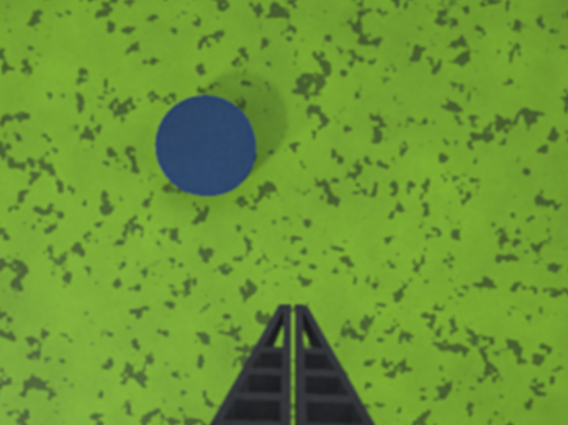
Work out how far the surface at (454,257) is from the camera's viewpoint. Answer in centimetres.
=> 31.8 cm
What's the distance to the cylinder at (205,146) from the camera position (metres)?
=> 0.288 m
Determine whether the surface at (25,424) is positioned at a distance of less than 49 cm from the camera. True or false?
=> true
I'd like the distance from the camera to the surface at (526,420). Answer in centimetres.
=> 32.3 cm
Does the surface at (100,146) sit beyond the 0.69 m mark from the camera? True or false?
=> false
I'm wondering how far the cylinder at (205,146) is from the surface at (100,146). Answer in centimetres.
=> 6.9 cm
